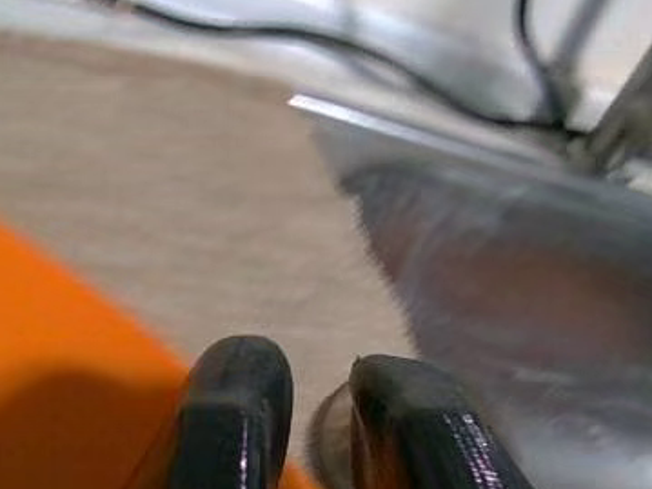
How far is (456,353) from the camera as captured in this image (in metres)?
0.455

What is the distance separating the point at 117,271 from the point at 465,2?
1.155 feet

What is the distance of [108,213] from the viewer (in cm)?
20.9

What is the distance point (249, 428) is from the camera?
7.2 centimetres

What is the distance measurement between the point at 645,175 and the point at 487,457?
48.9 centimetres

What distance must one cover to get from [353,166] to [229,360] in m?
0.258

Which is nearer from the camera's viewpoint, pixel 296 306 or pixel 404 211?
pixel 296 306

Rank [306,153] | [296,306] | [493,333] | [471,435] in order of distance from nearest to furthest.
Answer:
[471,435]
[296,306]
[306,153]
[493,333]

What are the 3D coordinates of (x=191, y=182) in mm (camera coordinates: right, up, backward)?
(-45, 20, -243)

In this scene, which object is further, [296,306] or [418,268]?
[418,268]

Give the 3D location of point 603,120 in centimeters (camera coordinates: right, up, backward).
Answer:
(16.5, 7.3, -46.6)

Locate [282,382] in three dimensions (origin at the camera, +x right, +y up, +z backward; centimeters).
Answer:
(-0.6, -1.8, -9.4)

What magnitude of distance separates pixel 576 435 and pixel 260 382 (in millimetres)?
484

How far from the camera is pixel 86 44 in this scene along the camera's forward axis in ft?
1.000

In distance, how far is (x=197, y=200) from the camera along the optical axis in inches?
9.20

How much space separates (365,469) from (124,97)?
8.82 inches

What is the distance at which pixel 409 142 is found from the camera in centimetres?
38.2

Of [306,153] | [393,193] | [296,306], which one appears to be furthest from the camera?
[393,193]

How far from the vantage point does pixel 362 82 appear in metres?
0.440

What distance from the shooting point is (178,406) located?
0.076 meters

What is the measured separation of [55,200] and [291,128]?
125 millimetres

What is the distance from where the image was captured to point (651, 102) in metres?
0.439
